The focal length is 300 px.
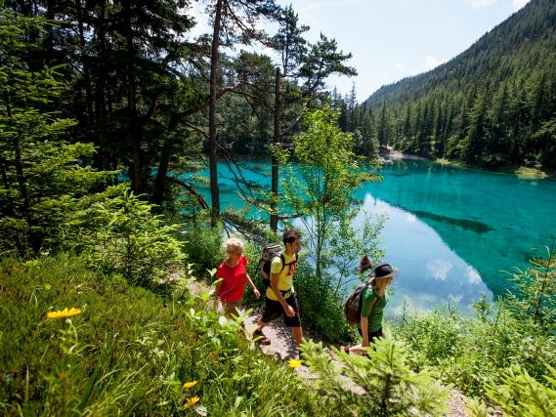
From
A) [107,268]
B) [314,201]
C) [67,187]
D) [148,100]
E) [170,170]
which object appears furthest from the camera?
[170,170]

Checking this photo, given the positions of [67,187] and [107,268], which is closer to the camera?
[107,268]

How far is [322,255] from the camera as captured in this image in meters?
7.81

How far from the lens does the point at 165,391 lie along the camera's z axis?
1646 mm

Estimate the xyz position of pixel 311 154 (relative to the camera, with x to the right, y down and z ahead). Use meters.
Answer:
(0.81, -1.30, 7.13)

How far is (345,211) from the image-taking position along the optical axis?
7473 mm

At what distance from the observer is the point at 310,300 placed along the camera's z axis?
277 inches

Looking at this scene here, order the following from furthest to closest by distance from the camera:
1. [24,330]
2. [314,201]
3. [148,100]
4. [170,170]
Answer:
[170,170]
[148,100]
[314,201]
[24,330]

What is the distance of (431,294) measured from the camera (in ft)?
44.2

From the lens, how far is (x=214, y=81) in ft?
33.9

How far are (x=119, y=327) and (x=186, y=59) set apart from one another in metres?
10.2

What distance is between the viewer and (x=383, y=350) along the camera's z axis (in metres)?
1.74

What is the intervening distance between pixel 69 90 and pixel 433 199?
37211 mm

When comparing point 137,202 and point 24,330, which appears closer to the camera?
point 24,330

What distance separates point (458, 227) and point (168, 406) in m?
28.2

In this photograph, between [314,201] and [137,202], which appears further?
[314,201]

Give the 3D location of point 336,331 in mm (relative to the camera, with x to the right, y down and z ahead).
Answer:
(1323, 2759, 6577)

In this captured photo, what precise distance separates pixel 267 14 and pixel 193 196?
8.30 m

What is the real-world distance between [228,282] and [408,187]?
45.2 m

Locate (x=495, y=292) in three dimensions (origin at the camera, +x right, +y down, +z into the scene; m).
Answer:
(10.48, 4.04, 13.81)

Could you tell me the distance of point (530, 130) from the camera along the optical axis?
6023 centimetres

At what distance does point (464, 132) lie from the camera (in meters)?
75.8

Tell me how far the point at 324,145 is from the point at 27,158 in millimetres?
5231
